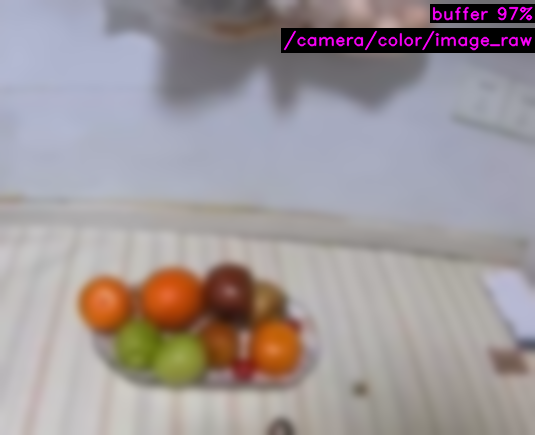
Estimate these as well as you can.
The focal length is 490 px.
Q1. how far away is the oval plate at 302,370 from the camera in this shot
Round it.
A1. 0.57 m

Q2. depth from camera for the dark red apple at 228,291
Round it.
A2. 0.54 m

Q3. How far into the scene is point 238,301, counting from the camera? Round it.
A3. 0.54 m

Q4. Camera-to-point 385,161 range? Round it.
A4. 0.76 m

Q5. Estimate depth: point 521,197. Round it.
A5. 0.84 m

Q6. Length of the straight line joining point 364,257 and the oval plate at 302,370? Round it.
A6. 0.29 m

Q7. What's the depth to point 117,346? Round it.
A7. 0.51 m

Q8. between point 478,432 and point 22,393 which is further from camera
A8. point 478,432

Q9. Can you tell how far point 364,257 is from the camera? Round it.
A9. 0.81 m

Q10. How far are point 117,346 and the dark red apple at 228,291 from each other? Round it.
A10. 0.14 m

